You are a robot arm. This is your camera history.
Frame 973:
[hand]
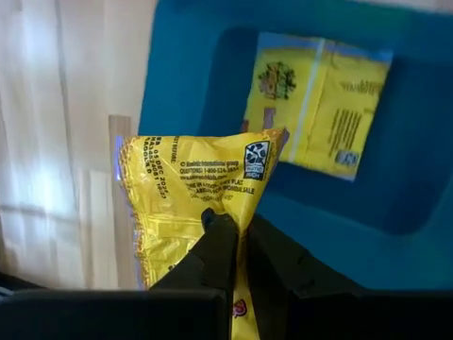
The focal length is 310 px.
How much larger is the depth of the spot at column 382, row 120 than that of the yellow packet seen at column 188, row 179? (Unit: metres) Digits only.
0.084
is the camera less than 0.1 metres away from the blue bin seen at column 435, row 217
no
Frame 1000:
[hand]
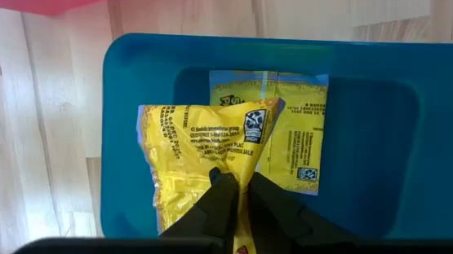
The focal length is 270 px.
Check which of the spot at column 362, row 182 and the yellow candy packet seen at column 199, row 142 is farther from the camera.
spot at column 362, row 182
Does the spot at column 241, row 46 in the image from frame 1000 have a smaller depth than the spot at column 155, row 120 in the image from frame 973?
yes
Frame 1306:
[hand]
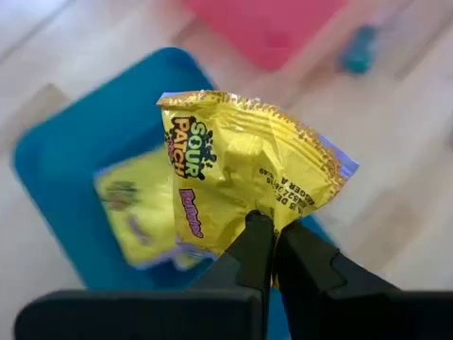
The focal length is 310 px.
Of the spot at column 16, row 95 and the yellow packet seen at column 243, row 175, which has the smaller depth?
yellow packet seen at column 243, row 175
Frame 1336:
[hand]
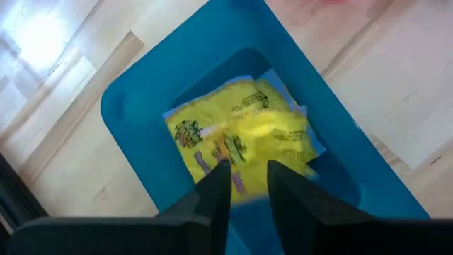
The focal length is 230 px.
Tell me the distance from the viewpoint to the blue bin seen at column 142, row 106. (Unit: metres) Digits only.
0.179
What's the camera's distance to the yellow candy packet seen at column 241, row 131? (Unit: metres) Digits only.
0.170
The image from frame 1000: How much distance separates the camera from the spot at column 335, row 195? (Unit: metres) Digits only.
0.179
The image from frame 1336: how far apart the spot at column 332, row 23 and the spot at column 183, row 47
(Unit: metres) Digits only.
0.123
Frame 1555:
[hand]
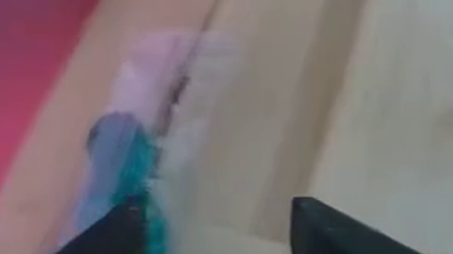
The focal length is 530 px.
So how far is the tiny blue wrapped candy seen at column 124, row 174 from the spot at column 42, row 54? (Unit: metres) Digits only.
0.049
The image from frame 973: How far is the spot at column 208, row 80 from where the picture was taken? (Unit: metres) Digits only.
0.218
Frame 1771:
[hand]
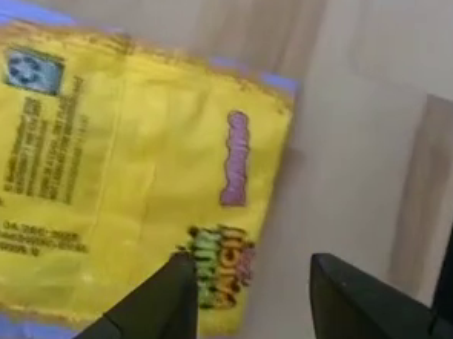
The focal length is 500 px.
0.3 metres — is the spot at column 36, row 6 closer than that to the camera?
yes
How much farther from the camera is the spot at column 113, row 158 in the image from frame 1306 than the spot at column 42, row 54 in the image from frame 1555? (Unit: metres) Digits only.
0.094
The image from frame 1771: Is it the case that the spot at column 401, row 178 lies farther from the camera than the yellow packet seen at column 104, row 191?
yes
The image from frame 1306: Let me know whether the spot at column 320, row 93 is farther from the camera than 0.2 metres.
yes
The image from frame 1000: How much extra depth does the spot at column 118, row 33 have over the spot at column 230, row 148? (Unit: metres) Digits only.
0.110
